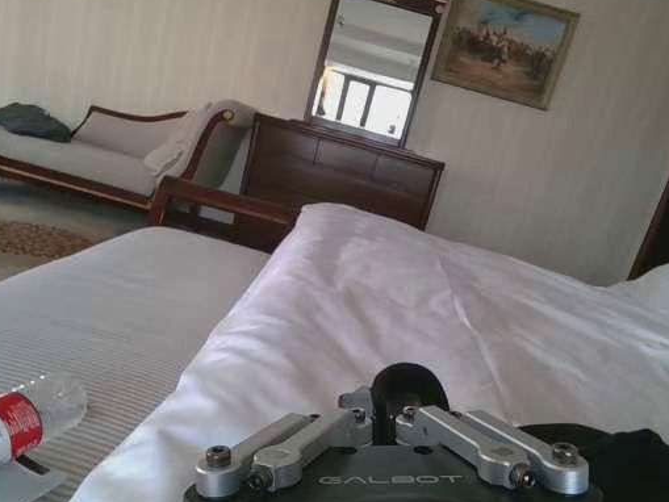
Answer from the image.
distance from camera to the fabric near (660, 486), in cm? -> 36.5 centimetres
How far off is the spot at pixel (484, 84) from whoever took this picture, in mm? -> 3431 millimetres
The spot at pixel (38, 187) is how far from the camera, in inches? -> 140.8 inches
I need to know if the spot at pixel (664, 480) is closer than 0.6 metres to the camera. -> yes
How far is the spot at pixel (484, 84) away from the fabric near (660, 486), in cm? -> 339.6 centimetres
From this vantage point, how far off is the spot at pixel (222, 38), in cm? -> 346.8 centimetres
